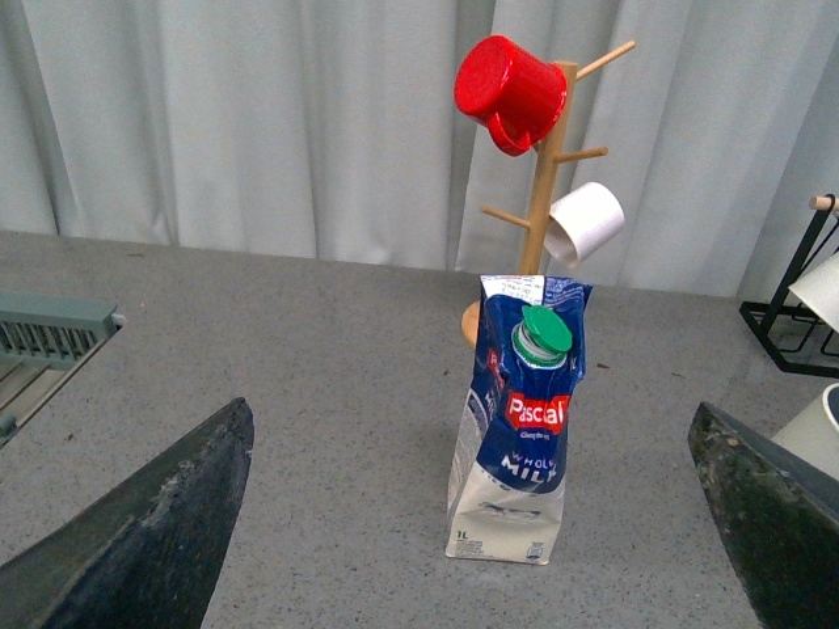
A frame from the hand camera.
To face the cup at column 507, row 91 head-on, the arm should shift in its camera frame up.
The off-center distance of the cup at column 507, row 91 from the gripper centerline is 60 mm right.
In the pointing direction, the distance still to close between the jaws and the cup at column 507, row 91 is 364 mm.
